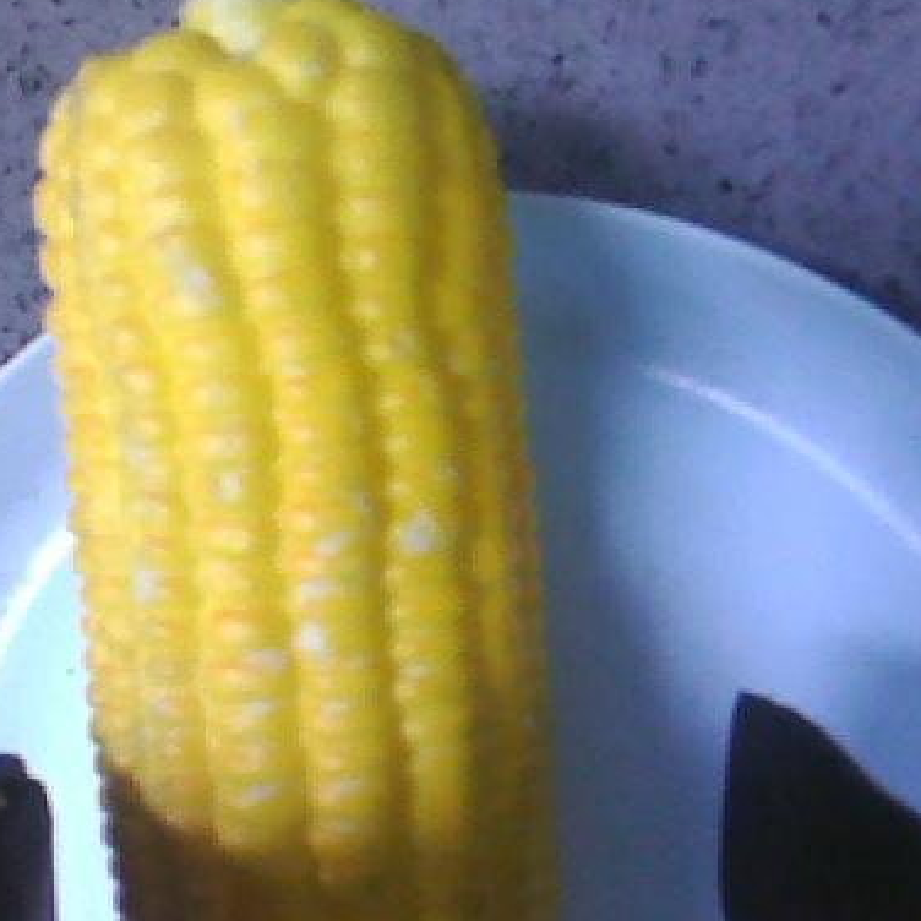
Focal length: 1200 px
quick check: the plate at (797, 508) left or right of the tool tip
Right.
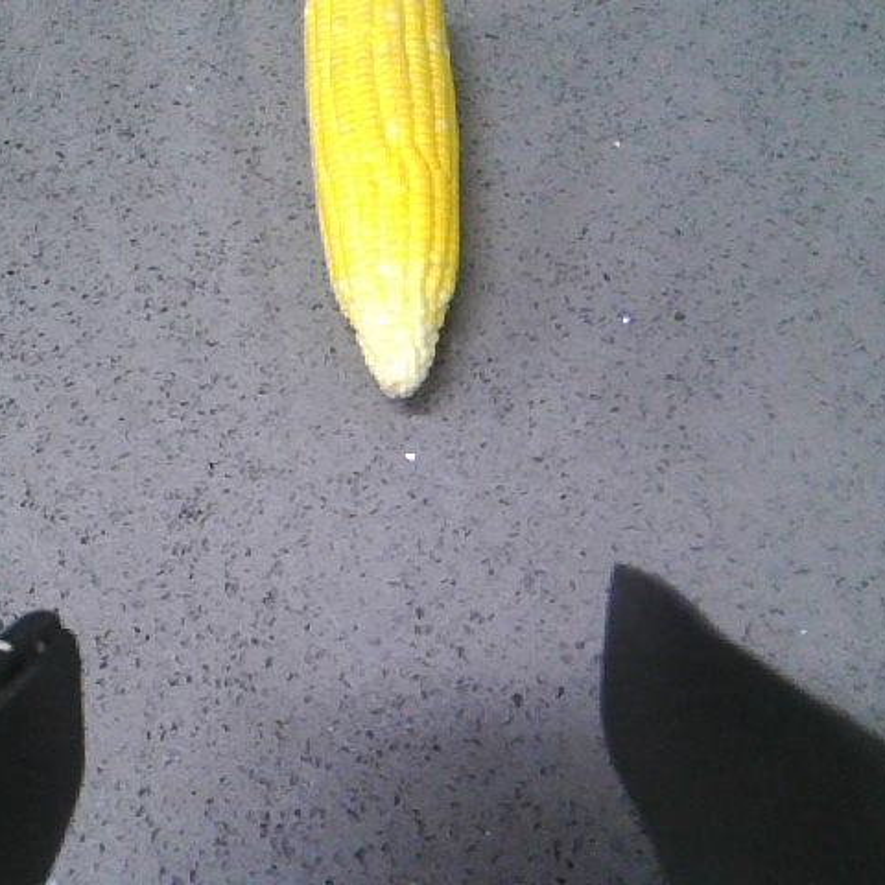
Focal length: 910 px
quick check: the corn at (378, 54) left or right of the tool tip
Right.
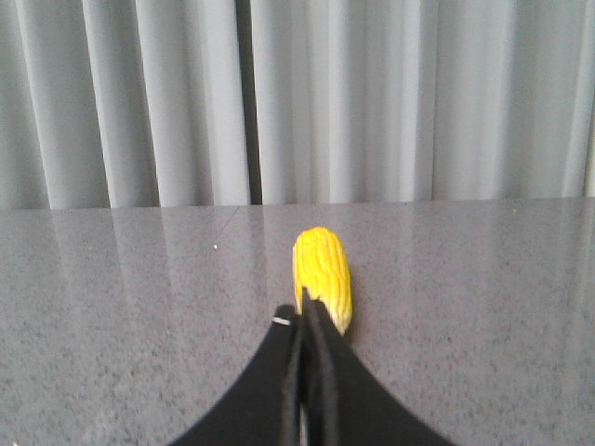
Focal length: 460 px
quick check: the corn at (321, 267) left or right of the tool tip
Right.
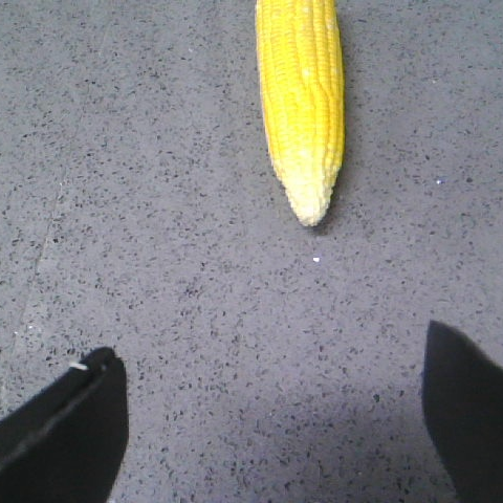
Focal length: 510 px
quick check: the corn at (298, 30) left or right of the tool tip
Right.
